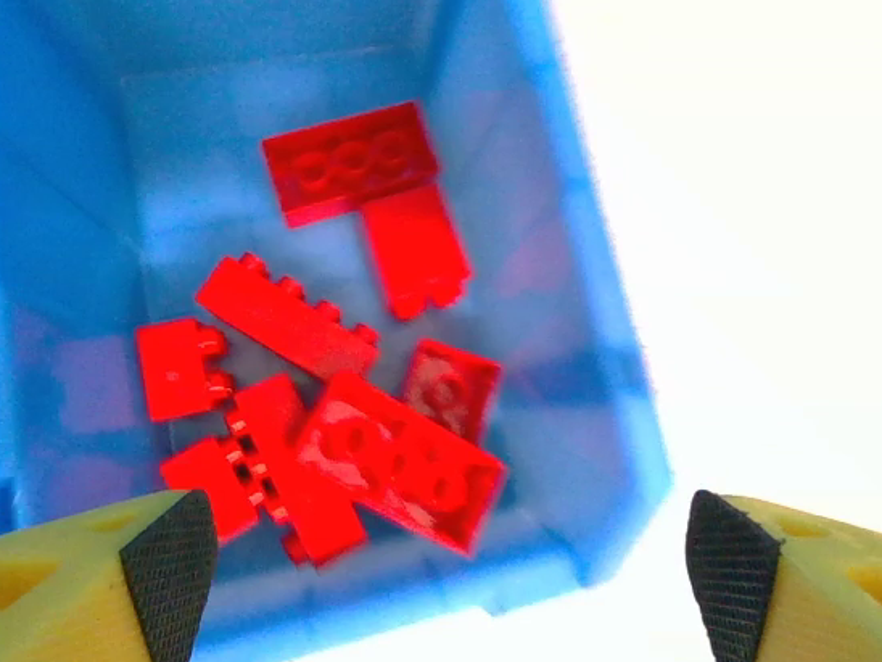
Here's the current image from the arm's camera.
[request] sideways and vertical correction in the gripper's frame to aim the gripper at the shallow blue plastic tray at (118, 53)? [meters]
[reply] Move 0.125 m to the left and 0.048 m up.
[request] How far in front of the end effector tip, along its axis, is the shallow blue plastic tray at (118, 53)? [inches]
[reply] Estimated 7.0 in.
